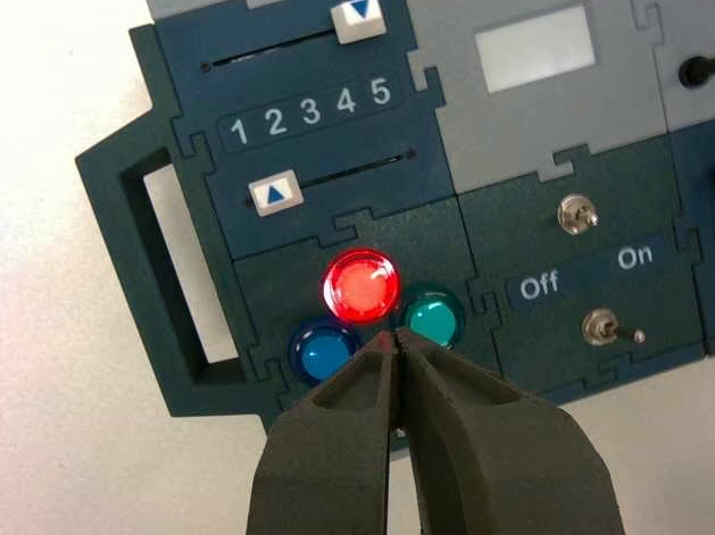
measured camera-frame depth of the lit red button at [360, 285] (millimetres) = 206
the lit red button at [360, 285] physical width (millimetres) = 34
